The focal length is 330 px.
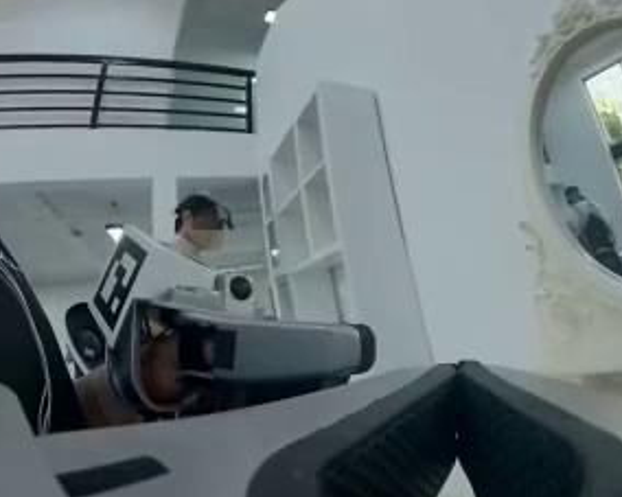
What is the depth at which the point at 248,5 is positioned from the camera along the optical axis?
4.50 metres

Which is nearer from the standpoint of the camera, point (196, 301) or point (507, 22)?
point (196, 301)

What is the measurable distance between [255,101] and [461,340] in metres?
3.29

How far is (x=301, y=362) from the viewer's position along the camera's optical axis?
0.14 m

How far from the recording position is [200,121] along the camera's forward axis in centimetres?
356.7

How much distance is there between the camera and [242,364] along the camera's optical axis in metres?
0.15

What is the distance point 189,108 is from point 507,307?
3709 millimetres

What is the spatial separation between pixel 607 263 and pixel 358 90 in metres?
1.13

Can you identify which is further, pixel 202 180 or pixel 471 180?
pixel 202 180

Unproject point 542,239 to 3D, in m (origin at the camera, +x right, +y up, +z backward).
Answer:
(0.505, 0.007, -0.617)

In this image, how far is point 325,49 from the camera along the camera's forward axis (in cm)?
173.9

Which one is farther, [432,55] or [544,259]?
[432,55]

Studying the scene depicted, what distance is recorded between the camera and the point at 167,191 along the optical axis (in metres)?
3.10

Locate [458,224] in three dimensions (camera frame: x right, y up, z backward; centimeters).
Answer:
(42.6, 6.6, -91.0)

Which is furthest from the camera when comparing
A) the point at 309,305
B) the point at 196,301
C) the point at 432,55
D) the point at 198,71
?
the point at 198,71

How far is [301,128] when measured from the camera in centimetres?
141.5

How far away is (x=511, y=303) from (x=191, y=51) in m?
4.95

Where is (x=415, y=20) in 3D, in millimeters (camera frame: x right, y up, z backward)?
(314, 826, -1000)

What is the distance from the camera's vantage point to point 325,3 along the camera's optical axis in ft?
5.77

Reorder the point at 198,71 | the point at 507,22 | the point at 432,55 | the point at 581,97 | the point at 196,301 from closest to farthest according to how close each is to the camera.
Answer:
the point at 196,301 < the point at 581,97 < the point at 507,22 < the point at 432,55 < the point at 198,71

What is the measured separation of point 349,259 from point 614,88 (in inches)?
36.01

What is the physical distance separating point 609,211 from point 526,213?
21.1 cm

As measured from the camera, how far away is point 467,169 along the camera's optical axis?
2.783 feet
